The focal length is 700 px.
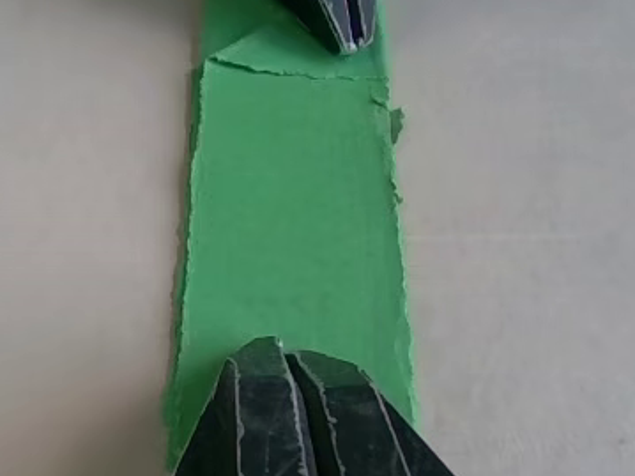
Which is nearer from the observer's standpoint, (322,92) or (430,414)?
(430,414)

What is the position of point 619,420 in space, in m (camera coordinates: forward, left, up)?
(0.113, -0.048, -0.029)

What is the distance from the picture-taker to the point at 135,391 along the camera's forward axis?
104mm

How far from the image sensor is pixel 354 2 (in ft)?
0.45

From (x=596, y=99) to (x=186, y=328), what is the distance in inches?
3.72

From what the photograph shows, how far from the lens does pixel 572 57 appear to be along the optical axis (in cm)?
15.2

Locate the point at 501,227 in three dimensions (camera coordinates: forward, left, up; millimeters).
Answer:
(128, -32, 2)

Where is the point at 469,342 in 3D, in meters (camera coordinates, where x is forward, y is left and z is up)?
(0.116, -0.025, -0.017)

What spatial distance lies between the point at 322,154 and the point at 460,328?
0.04 metres

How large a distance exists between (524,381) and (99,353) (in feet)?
0.22

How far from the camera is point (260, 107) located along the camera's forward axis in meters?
0.14

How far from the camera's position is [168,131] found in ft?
0.43

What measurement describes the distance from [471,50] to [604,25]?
0.03 meters

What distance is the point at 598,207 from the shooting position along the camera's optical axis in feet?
0.44

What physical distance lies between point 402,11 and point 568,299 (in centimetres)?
7.0

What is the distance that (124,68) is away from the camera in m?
0.14

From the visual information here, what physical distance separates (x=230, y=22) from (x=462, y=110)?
5.0 cm

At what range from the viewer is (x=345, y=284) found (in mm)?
117

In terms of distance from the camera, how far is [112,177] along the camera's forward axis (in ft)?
0.41

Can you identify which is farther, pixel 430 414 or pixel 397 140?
pixel 397 140
